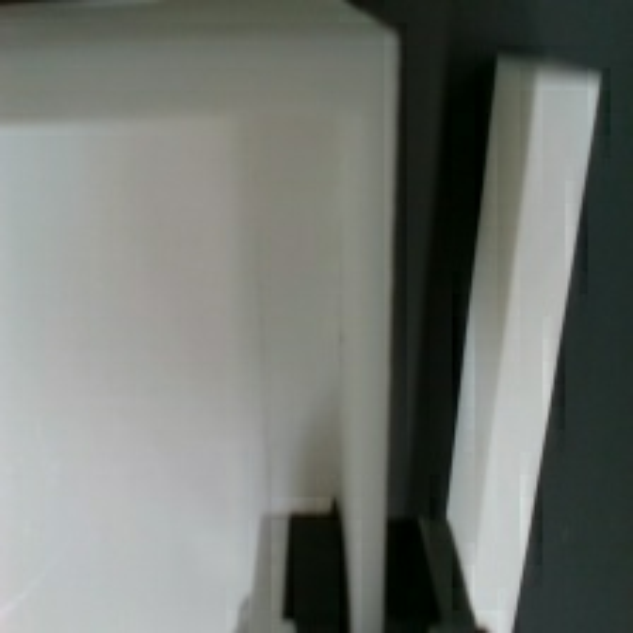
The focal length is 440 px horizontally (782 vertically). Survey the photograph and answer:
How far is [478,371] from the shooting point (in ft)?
0.57

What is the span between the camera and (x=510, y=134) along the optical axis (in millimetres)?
153

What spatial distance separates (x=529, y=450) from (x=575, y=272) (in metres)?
0.05

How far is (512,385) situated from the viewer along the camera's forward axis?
0.523ft

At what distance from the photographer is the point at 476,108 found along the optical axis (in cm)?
16.6

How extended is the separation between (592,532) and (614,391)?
4.2 centimetres

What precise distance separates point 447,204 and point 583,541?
12.0 cm

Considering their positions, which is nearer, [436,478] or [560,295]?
[560,295]

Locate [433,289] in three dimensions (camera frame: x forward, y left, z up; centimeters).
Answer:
(18.0, -4.6, 0.5)

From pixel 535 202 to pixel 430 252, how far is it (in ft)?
0.14

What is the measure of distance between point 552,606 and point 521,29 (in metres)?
0.16

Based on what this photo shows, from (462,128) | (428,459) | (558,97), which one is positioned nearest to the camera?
(558,97)

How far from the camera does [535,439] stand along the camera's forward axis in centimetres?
16.4

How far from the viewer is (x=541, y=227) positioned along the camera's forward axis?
14.7cm

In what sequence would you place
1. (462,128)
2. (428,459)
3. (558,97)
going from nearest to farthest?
1. (558,97)
2. (462,128)
3. (428,459)

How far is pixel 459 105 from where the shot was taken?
0.17 metres

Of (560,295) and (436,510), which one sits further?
(436,510)

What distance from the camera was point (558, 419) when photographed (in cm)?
19.7

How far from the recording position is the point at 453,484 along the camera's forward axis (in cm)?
19.8

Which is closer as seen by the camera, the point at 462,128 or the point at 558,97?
the point at 558,97

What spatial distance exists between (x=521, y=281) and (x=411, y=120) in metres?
0.05

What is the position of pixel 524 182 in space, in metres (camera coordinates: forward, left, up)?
(0.144, -0.065, 0.023)

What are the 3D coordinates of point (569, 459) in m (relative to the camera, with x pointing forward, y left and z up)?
(0.202, -0.112, -0.037)
